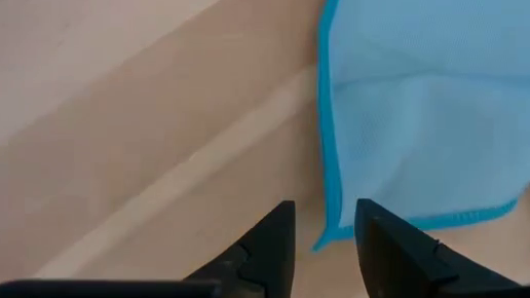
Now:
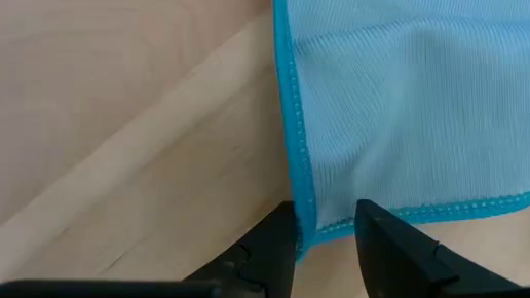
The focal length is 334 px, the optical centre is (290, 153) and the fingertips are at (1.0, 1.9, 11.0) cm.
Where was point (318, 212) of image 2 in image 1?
[341, 213]
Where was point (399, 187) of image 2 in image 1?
[408, 198]
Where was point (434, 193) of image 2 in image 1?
[436, 204]
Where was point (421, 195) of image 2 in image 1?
[425, 205]
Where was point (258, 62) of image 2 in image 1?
[303, 100]
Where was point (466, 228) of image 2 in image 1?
[472, 234]
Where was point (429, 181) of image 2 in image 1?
[433, 194]
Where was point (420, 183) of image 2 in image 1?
[426, 195]
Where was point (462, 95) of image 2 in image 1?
[459, 129]
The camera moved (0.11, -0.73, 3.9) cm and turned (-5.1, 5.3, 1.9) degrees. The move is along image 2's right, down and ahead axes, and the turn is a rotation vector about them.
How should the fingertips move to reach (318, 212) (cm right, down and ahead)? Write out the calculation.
In image 1: (341, 213)
Lens distortion: small
With the camera's turn undone = (341, 213) rotated by (5.1, -5.3, -1.9) degrees = (311, 181)
Parallax in y = 181 - 212 = -31 px
Pixels from centre = 181 - 153 = 28 px
Depth = (focal length · move down - pixels from centre · move ahead) / parallax = (334 · (-0.73) - 28 · 3.9) / (-31) = (-243.82 - 109.2) / (-31) = -353.02 / (-31) = 11.4 cm
Right of the camera = (x - centre x) · depth / focal length = (318 - 290) · 11.4 / 334 = 1.0 cm
Down from the camera = (y - centre y) · depth / focal length = (212 - 153) · 11.4 / 334 = 2.0 cm
From the fingertips = (right, down, depth) - fingertips = (1.0, 2.0, 11.4) - (1.0, 1.9, 11.0) = (0.0, 0.1, 0.4) cm
Would the fingertips close on that exact spot? yes
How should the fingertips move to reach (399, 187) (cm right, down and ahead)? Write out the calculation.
In image 1: (408, 198)
Lens distortion: small
With the camera's turn undone = (408, 198) rotated by (5.1, -5.3, -1.9) degrees = (374, 164)
Parallax in x = 374 - 399 = -25 px
Pixels from centre = 374 - 290 = 84 px
Depth = (focal length · move right - pixels from centre · move ahead) / parallax = (334 · 0.11 - 84 · 3.9) / (-25) = (36.74 - 327.6) / (-25) = -290.86 / (-25) = 11.6 cm
Right of the camera = (x - centre x) · depth / focal length = (399 - 290) · 11.6 / 334 = 3.8 cm
Down from the camera = (y - centre y) · depth / focal length = (187 - 153) · 11.6 / 334 = 1.2 cm
From the fingertips = (right, down, depth) - fingertips = (3.8, 1.2, 11.6) - (1.0, 1.9, 11.0) = (2.8, -0.7, 0.6) cm
Would the fingertips close on that exact spot? maybe
